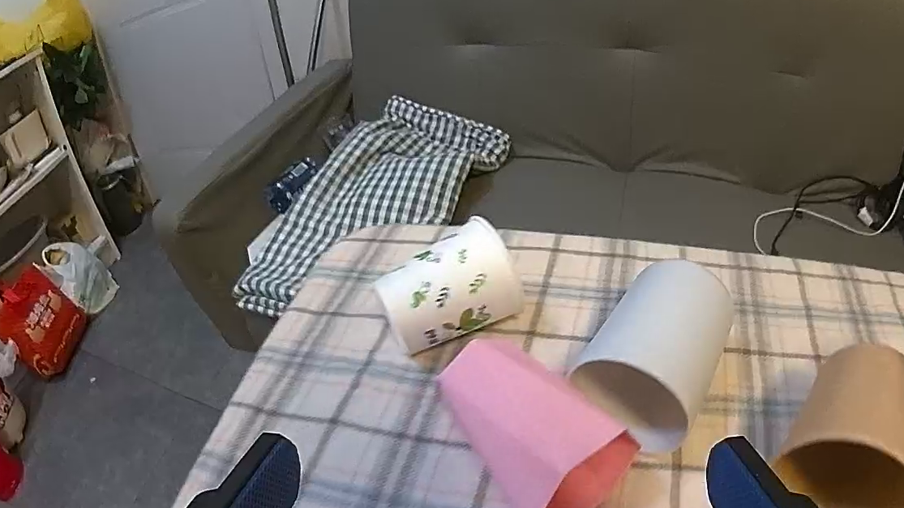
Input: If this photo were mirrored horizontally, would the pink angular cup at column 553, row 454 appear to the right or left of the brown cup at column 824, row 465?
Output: Right
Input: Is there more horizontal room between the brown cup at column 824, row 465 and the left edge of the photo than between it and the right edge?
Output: Yes
